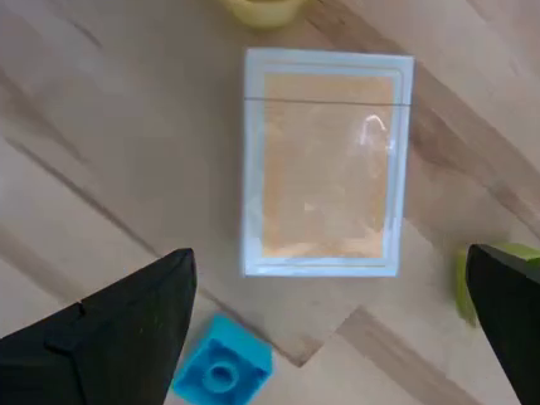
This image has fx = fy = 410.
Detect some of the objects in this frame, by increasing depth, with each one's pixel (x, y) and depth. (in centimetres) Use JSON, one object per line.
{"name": "white and orange box", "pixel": [326, 132], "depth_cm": 16.2}
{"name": "light blue plastic object", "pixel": [371, 252], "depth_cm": 17.2}

